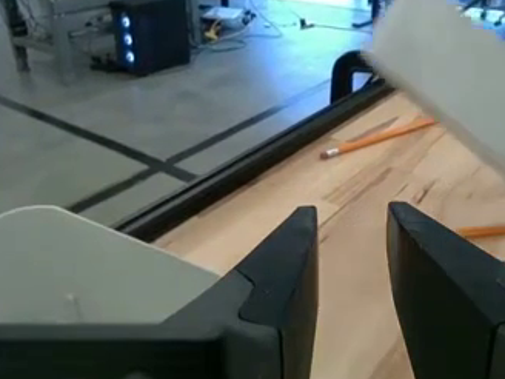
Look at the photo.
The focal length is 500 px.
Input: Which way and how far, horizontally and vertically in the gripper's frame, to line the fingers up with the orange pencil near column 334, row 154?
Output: 2.1 cm to the right, then 14.1 cm down
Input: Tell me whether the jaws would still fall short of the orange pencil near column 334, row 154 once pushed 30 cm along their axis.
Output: yes
